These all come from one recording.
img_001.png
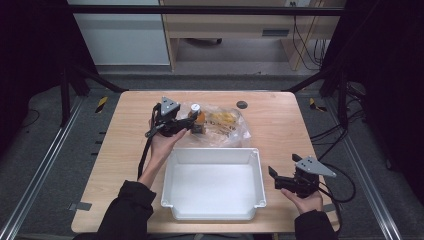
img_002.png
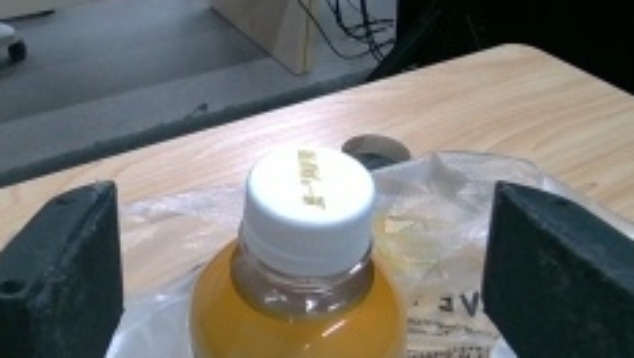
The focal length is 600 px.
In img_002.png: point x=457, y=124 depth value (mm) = 481
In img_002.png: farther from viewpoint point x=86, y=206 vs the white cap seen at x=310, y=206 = white cap seen at x=310, y=206
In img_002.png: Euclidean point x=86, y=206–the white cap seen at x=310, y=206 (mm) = 54
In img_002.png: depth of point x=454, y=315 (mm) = 302
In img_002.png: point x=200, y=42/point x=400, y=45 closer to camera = point x=400, y=45
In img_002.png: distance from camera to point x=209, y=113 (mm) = 1564
